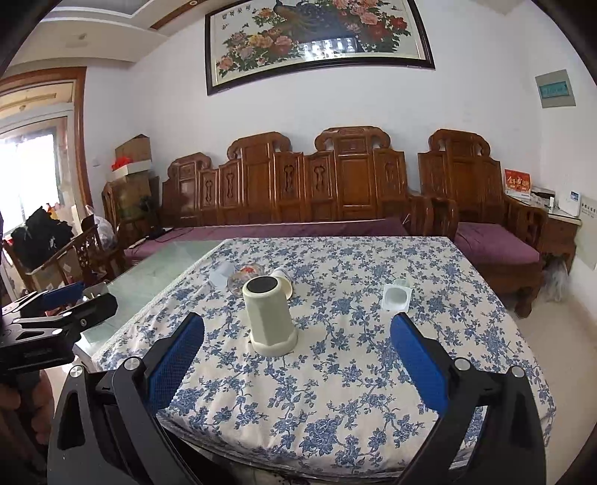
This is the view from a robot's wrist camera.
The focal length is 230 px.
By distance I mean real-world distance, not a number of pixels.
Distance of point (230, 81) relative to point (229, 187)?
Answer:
About 0.93 m, straight-line.
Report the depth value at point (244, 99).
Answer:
Estimated at 1.52 m.
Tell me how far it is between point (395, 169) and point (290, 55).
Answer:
Close to 1.18 m.
